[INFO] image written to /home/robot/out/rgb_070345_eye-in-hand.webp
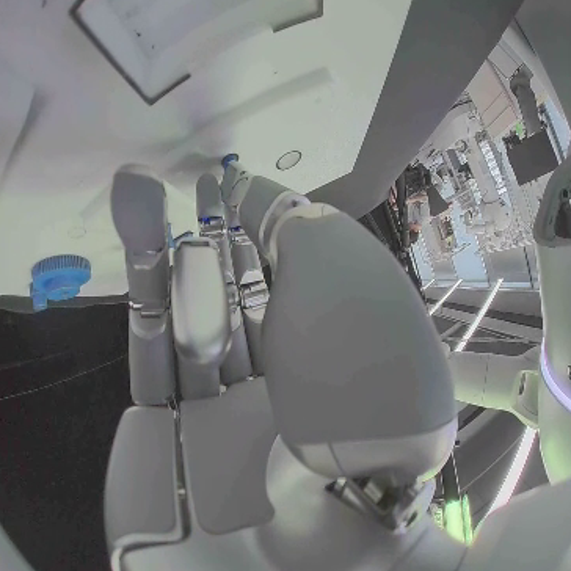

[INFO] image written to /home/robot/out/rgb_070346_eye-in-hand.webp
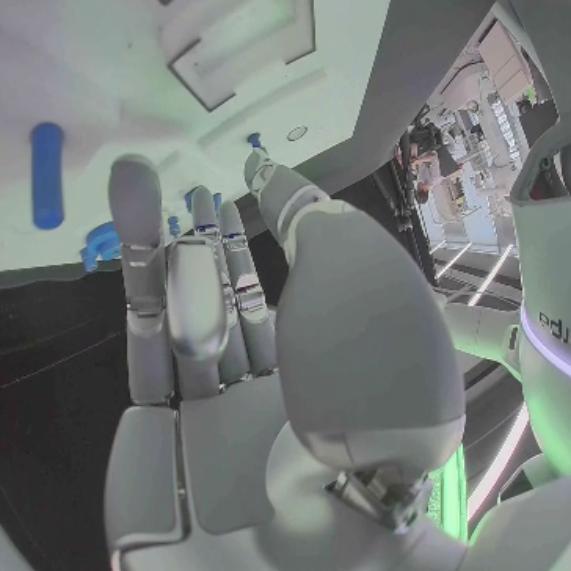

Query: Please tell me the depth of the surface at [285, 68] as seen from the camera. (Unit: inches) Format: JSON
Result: {"answer_in": 4.3}
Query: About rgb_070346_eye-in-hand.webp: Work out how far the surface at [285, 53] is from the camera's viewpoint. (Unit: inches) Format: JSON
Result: {"answer_in": 3.2}
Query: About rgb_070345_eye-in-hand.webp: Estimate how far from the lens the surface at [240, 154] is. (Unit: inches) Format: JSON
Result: {"answer_in": 5.1}
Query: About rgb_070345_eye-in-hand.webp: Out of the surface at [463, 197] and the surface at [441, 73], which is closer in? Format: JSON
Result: {"answer": "surface at [441, 73]"}
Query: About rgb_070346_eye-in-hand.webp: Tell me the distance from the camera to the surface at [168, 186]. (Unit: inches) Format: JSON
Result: {"answer_in": 6.8}
